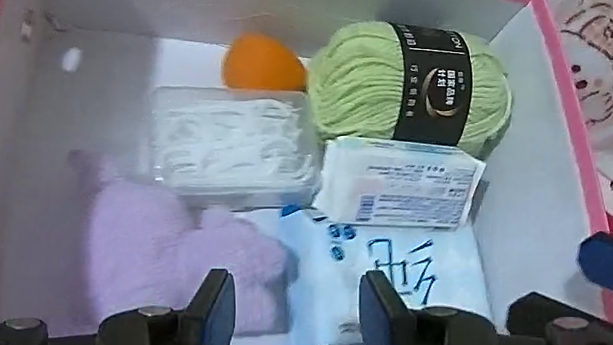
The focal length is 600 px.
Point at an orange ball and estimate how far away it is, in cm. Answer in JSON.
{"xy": [255, 63], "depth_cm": 32.3}
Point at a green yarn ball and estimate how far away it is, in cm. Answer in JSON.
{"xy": [354, 77], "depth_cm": 30.7}
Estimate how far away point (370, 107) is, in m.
0.305
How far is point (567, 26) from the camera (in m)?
0.347
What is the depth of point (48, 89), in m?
0.300
